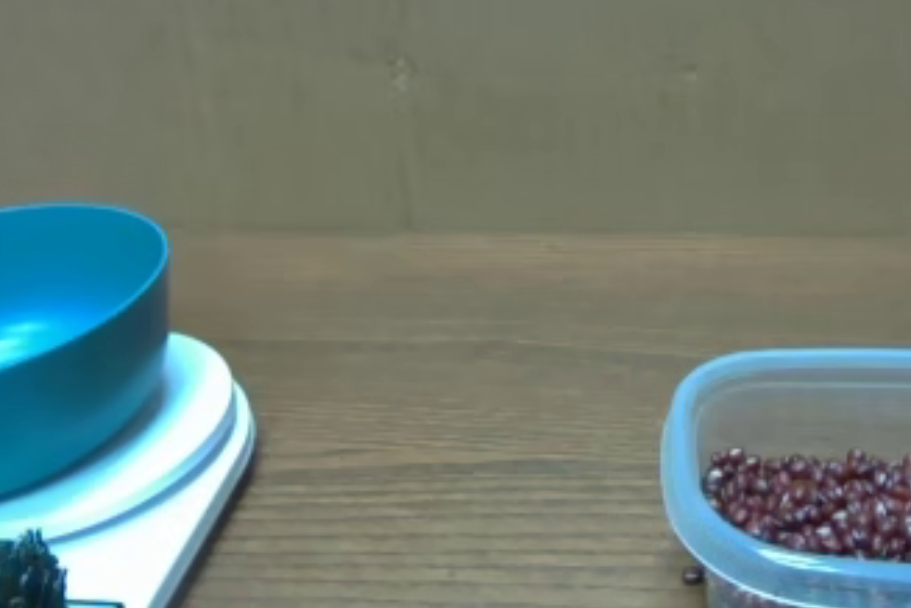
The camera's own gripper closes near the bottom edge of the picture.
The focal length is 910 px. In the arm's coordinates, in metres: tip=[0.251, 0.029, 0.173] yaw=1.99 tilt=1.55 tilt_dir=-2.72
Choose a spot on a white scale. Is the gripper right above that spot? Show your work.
White scale: pixel (123, 514)
Spot straight below the gripper: below the image
Gap right in the image ≈ -0.158 m
Gap up in the image ≈ 0.198 m
Image right, in the arm's axes = (cos(yaw), sin(yaw)) = (cos(1.99), sin(1.99)) = (-0.407, 0.913)
Image up, in the arm's axes = (-sin(yaw), cos(yaw)) = (-0.913, -0.407)
Move = gap right · image right + gap up · image up = -0.158 · (-0.407, 0.913) + 0.198 · (-0.913, -0.407) = (-0.116, -0.225) m
Goal = tip + move = (0.251, 0.029) + (-0.116, -0.225) = (0.135, -0.196) m
Distance to move = √((-0.116)² + (-0.225)²) = 0.253 m
Lined up (within 0.02 m)? 0.253 ≥ 0.02, so no
